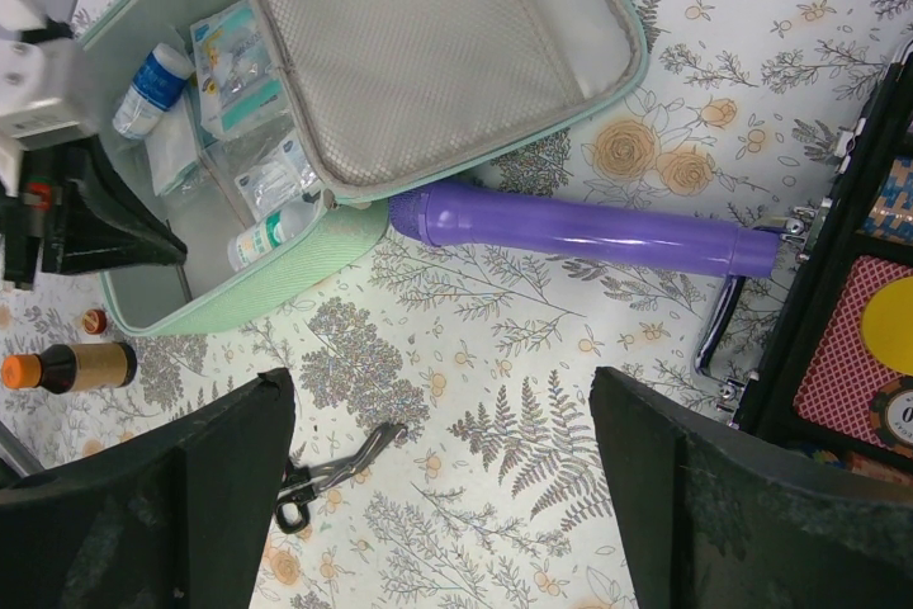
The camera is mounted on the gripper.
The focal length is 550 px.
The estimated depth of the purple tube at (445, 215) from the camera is three hundred fifty-one millimetres.
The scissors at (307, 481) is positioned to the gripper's left.
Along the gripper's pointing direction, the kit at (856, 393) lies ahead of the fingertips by sixty-four millimetres.
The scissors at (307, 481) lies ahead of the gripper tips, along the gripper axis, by ninety-seven millimetres.
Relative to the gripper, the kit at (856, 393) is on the right.
